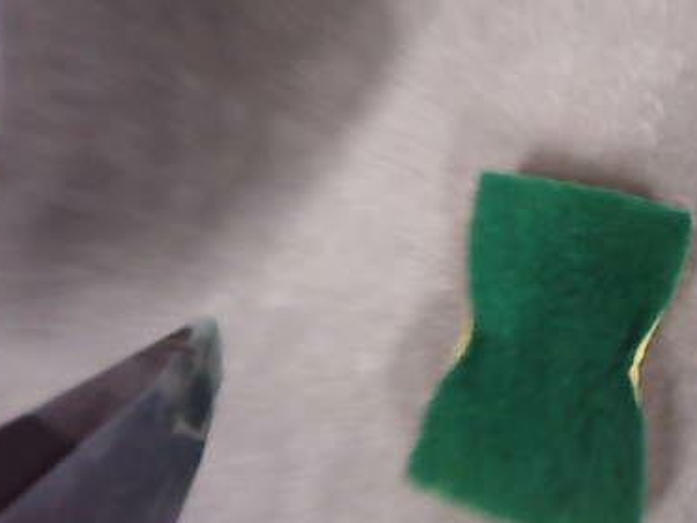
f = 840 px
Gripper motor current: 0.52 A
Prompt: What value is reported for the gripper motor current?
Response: 0.52 A

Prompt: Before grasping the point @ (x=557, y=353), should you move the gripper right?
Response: yes

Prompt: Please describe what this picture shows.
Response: The picture shows a green and yellow sponge with a narrowed middle on a pale surface, with the dark tip of a gripper at the lower left.

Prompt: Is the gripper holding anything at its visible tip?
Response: No, the visible tip of the gripper is not holding anything.

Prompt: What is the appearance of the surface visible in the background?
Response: A pale, greyish-white surface

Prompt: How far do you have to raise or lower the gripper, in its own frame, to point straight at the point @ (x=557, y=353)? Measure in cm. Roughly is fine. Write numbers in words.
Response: down by seven centimetres

